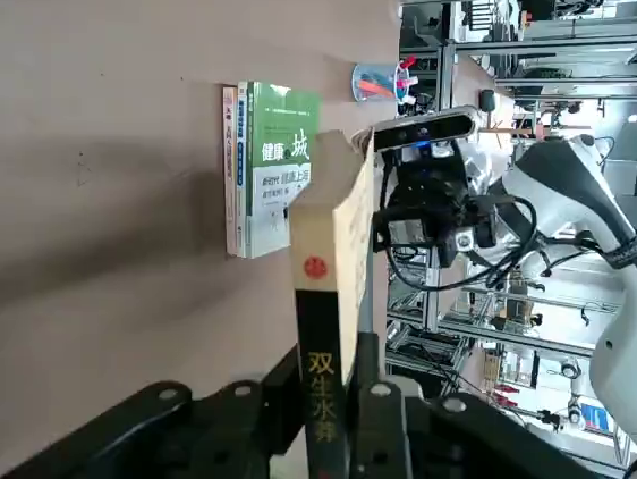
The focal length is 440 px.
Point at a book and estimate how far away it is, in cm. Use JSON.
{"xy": [272, 133], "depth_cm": 62.1}
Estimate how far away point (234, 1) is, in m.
0.581
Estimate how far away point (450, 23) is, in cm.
173.0
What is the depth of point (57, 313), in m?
0.406
